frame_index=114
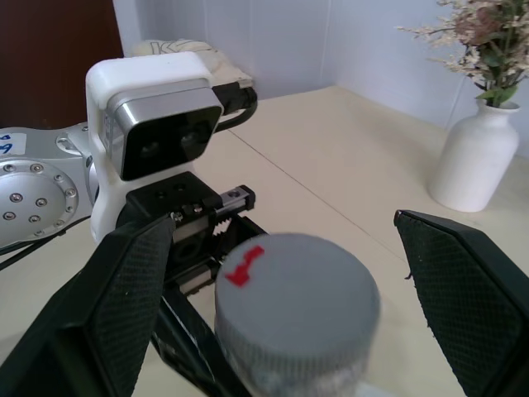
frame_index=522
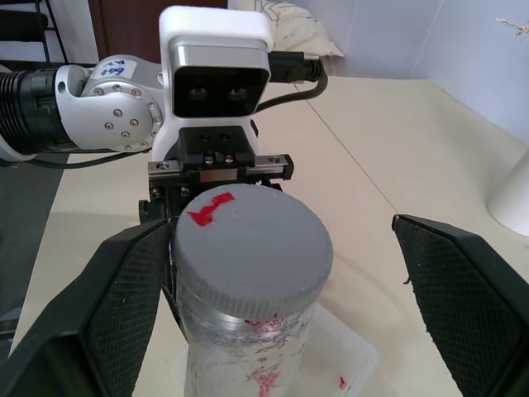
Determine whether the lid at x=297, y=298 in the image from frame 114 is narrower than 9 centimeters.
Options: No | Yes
Yes
